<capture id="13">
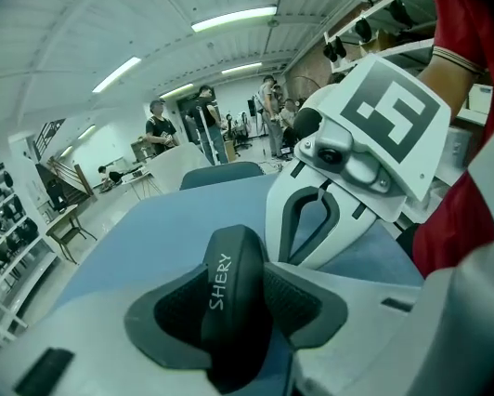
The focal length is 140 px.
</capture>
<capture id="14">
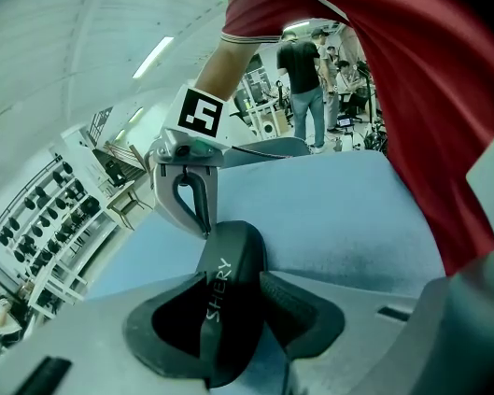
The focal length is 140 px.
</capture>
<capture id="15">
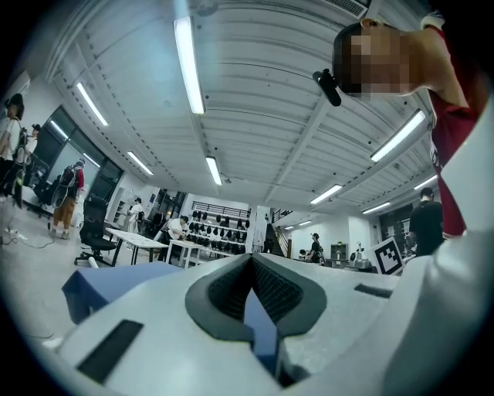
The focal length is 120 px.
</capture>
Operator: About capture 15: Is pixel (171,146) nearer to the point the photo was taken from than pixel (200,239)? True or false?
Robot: True.
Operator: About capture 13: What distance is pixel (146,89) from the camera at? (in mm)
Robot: 3061 mm.
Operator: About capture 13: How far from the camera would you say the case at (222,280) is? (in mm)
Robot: 94 mm.
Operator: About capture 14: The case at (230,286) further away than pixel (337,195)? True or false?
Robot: False.
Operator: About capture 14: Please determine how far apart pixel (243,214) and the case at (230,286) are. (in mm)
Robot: 152 mm.
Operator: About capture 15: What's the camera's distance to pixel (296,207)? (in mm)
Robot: 4552 mm.
